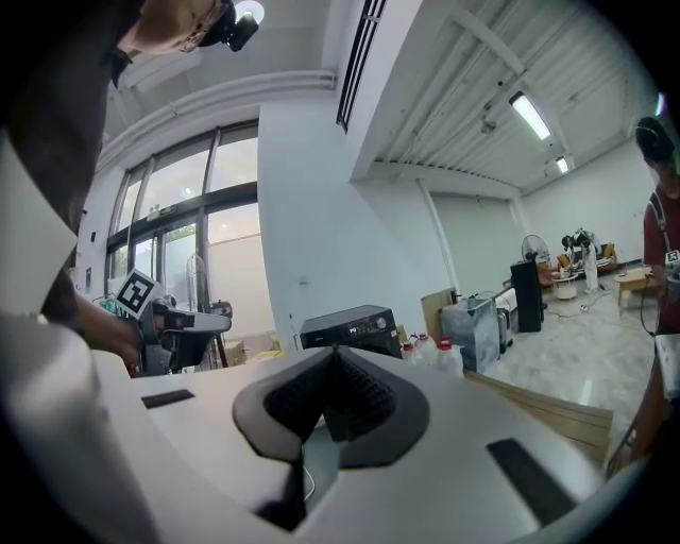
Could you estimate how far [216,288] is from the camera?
5.838 feet

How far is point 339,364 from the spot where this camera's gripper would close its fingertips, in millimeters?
15

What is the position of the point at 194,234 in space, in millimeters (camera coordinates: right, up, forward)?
(-2083, 524, 1785)

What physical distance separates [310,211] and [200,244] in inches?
63.53

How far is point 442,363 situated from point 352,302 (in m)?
1.07

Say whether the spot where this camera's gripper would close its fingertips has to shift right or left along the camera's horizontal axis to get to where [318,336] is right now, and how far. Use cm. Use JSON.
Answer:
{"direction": "left", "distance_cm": 12.5}

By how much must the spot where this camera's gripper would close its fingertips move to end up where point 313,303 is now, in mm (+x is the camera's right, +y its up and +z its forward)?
(-278, -297, 1570)

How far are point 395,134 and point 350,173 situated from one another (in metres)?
0.78

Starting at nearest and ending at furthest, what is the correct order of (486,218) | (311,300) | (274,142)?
1. (311,300)
2. (274,142)
3. (486,218)

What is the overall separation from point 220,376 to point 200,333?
196 mm

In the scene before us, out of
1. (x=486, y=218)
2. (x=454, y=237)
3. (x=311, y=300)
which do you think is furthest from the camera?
(x=486, y=218)

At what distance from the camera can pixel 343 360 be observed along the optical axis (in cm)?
9.9

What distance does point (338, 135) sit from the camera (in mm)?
2140

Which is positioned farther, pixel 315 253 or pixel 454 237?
pixel 454 237

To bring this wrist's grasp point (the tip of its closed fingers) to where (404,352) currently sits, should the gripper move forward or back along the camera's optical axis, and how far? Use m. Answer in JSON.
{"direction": "forward", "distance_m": 1.029}

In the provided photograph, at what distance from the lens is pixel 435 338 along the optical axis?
1864 millimetres

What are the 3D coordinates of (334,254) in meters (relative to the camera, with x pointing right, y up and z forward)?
(-0.073, 0.186, 1.804)

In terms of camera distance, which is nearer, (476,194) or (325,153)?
(325,153)

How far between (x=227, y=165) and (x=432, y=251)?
3543mm

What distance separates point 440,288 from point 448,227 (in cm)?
120.9

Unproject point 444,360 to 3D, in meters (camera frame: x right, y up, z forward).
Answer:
(0.843, -0.730, 1.058)

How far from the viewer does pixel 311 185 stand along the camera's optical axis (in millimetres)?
1894

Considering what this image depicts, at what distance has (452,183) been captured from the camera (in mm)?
2432

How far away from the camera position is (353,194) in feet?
6.50

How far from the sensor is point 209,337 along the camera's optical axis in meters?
0.21

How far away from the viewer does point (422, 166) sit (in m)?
2.23

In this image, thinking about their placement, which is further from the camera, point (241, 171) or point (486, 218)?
point (486, 218)
